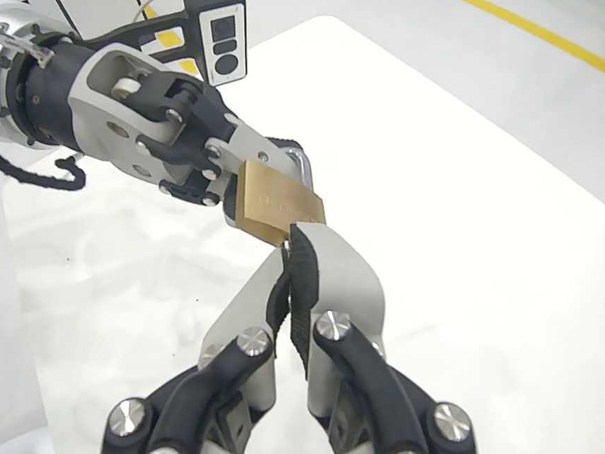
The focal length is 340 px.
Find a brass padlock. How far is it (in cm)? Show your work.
Position in the image: (280, 204)
Opposite edges: (262, 240), (290, 177)
Size in pixels = √((290 - 262)² + (240 - 177)²) = 69 px
Real size ≈ 3.8 cm
Distance from the camera = focal length × real size / size in pixels = 340 × 3.8 / 69 = 18.7 cm
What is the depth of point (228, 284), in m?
0.357
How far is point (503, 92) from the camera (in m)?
1.432
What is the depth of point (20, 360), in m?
1.190
